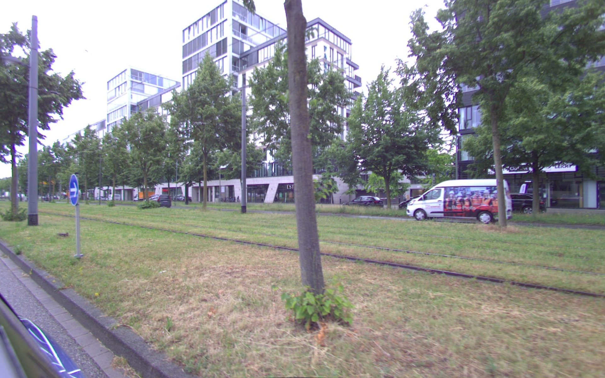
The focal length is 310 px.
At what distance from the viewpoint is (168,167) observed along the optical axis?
49.7 metres

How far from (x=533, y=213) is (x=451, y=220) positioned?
457cm

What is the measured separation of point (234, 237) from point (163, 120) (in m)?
25.4

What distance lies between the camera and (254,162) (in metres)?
38.9

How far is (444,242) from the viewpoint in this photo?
331 inches

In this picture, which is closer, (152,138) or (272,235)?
(272,235)

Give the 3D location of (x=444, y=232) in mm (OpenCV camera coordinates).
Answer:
(5014, 1471, 10755)

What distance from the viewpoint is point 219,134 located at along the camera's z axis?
2337 cm

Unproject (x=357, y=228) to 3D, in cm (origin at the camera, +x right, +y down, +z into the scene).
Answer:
(232, 153, 1233)

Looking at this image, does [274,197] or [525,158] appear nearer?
[525,158]

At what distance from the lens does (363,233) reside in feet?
34.1

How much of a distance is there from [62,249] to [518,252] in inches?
403

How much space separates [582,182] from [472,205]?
21018 millimetres

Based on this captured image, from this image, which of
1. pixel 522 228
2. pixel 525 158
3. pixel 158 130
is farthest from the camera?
pixel 158 130

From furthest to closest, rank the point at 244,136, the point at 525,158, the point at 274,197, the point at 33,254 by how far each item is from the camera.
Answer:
1. the point at 274,197
2. the point at 244,136
3. the point at 525,158
4. the point at 33,254

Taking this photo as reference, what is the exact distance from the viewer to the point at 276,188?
54714mm

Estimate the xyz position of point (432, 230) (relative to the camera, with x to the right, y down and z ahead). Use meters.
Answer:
(4.88, 1.51, 11.38)

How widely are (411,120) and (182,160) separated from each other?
38796 millimetres

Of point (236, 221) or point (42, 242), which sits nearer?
point (42, 242)

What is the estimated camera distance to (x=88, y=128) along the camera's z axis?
45.0 m

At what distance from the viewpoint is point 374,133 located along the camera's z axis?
25170 mm

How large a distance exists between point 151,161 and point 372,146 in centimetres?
2032

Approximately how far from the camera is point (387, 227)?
1270 centimetres
